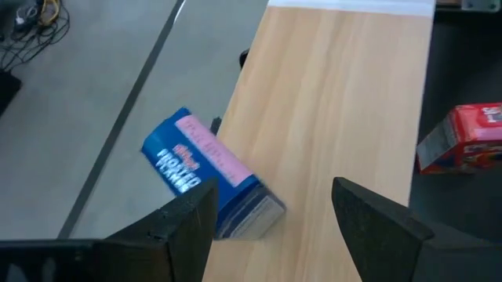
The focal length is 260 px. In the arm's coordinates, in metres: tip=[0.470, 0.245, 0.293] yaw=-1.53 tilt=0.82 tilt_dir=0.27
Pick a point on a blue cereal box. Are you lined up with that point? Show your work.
Blue cereal box: pixel (205, 166)
Going straight down, the gripper lands at: (300, 227)
Offset right in the picture ≈ -0.043 m
Offset up in the picture ≈ 0.020 m
Picture right, in the arm's axes = (cos(yaw), sin(yaw)) = (cos(-1.53), sin(-1.53)) = (0.041, -0.999)
Picture up, in the arm's axes = (-sin(yaw), cos(yaw)) = (0.999, 0.041)
Move = offset right × picture right + offset up × picture up = -0.043 × (0.041, -0.999) + 0.020 × (0.999, 0.041) = (0.018, 0.044) m
New position = tip + move = (0.470, 0.245) + (0.018, 0.044) = (0.488, 0.289) m
Distance to move = √(0.018² + 0.044²) = 0.048 m
Lined up (within 0.02 m)? 0.048 ≥ 0.02, so no
